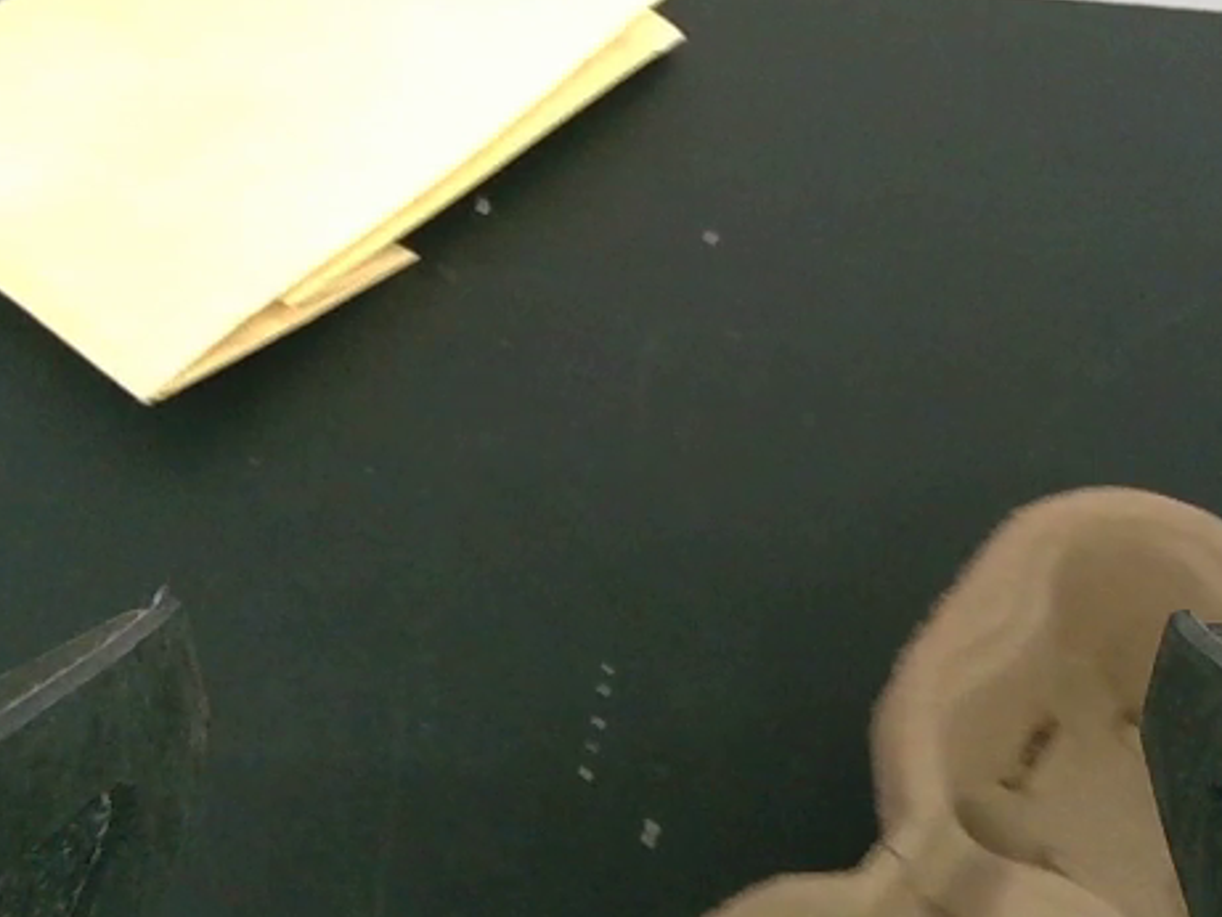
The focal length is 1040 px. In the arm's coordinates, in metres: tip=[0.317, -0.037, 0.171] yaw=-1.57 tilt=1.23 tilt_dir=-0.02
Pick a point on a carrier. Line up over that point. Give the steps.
Carrier: pixel (1098, 610)
Spot straight below the gripper: below the picture
Error right in the picture ~ 0.100 m
Error up in the picture ~ 0.075 m
Picture right, in the arm's axes = (cos(yaw), sin(yaw)) = (cos(-1.57), sin(-1.57)) = (0.001, -1.000)
Picture up, in the arm's axes = (-sin(yaw), cos(yaw)) = (1.000, 0.001)
Move = error right * picture right + error up * picture up = 0.100 * (0.001, -1.000) + 0.075 * (1.000, 0.001) = (0.075, -0.100) m
New position = tip + move = (0.317, -0.037) + (0.075, -0.100) = (0.392, -0.137) m
Distance to move = sqrt(0.075**2 + (-0.100)**2) = 0.125 m
Lined up before the move (within 0.02 m)? 0.125 >= 0.02, so no
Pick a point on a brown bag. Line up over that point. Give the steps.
Brown bag: pixel (247, 128)
Spot straight below the gripper: below the picture
Error right in the picture ~ -0.148 m
Error up in the picture ~ 0.259 m
Picture right, in the arm's axes = (cos(yaw), sin(yaw)) = (cos(-1.57), sin(-1.57)) = (0.001, -1.000)
Picture up, in the arm's axes = (-sin(yaw), cos(yaw)) = (1.000, 0.001)
Move = error right * picture right + error up * picture up = -0.148 * (0.001, -1.000) + 0.259 * (1.000, 0.001) = (0.259, 0.148) m
New position = tip + move = (0.317, -0.037) + (0.259, 0.148) = (0.576, 0.111) m
Distance to move = sqrt(0.259**2 + 0.148**2) = 0.298 m
Lined up before the move (within 0.02 m)? 0.298 >= 0.02, so no
